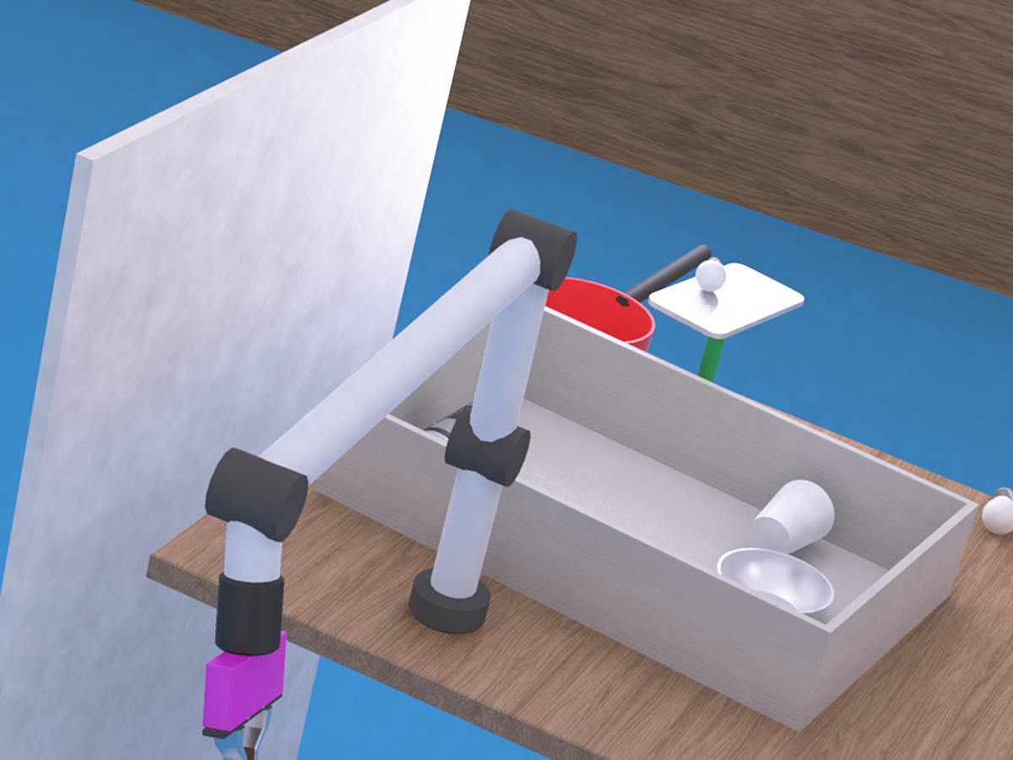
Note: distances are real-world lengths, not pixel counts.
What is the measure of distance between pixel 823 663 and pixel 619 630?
0.744 feet

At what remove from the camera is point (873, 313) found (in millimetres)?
6412

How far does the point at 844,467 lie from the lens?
3.414m

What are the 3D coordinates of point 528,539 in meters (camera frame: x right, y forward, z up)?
(0.023, 3.177, -0.166)

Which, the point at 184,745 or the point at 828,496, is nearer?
the point at 828,496

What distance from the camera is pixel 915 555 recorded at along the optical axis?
321.4 centimetres

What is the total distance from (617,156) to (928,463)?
1.324 meters

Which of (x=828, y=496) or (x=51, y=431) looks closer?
(x=51, y=431)

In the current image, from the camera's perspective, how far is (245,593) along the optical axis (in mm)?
2567

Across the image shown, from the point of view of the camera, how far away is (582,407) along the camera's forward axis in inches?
140.40

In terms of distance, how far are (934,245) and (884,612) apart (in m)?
3.572

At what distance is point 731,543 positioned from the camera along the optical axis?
3.397 meters

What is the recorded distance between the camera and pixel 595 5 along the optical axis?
264.56 inches

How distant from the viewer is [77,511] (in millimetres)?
3244

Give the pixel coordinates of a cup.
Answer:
(793, 518)

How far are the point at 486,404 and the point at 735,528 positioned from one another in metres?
0.536

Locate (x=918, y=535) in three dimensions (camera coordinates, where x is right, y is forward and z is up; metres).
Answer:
(0.458, 3.392, -0.173)

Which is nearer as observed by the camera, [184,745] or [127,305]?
[127,305]
